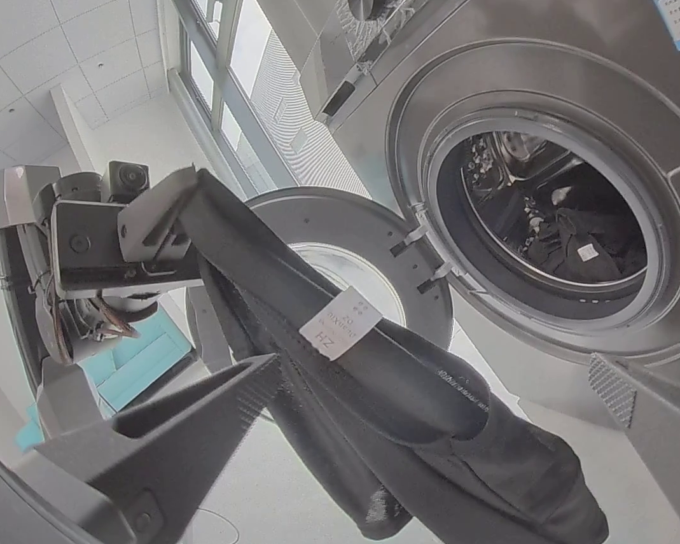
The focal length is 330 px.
[INFO] nearer of the spot at (x=411, y=200) and the spot at (x=518, y=189): The spot at (x=411, y=200)
[INFO] nearer to lens (the spot at (x=679, y=82) / the spot at (x=264, y=97)): The spot at (x=679, y=82)
[INFO] farther target (the spot at (x=210, y=324), the spot at (x=600, y=41)): The spot at (x=210, y=324)
[INFO] camera range to the spot at (x=492, y=350): 62.4 cm
[INFO] spatial distance the spot at (x=411, y=200) to the spot at (x=264, y=97): 223.4 cm
[INFO] line length the spot at (x=210, y=324) to the spot at (x=518, y=189): 64.8 cm
